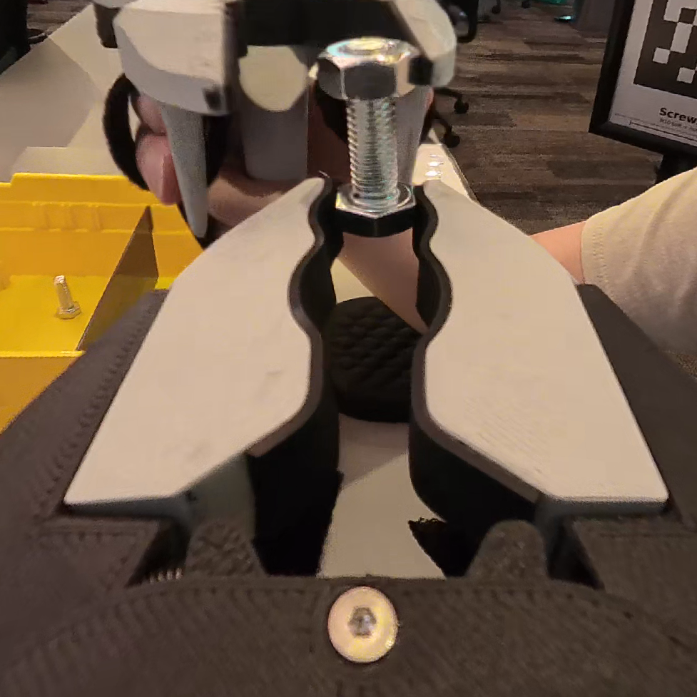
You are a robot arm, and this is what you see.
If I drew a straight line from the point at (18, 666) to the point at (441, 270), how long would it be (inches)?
2.8 in
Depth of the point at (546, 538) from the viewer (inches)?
2.7 in
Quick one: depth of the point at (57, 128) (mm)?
839 mm
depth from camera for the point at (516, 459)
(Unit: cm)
7.1 cm
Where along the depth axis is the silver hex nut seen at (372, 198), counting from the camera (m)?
0.111 m
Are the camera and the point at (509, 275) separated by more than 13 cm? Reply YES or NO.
NO
